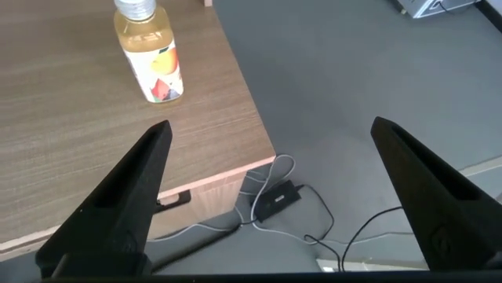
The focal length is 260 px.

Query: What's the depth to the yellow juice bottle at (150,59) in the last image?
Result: 0.30 m
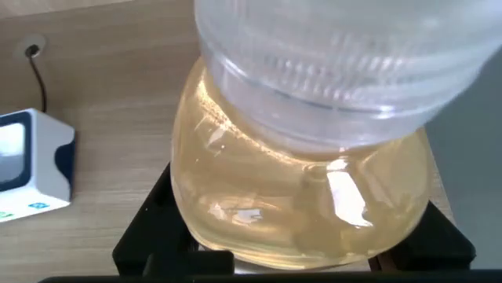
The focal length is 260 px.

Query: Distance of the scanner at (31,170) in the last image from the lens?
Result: 0.29 m
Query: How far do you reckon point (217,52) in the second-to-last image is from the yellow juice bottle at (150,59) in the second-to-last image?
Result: 0.18 m
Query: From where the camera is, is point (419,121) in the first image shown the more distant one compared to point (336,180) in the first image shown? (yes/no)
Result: yes
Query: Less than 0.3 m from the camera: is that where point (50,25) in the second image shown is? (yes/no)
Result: no
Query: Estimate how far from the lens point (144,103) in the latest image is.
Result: 0.38 m
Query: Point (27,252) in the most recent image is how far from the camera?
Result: 0.30 m
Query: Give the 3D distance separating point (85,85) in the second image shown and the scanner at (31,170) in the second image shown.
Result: 0.17 m
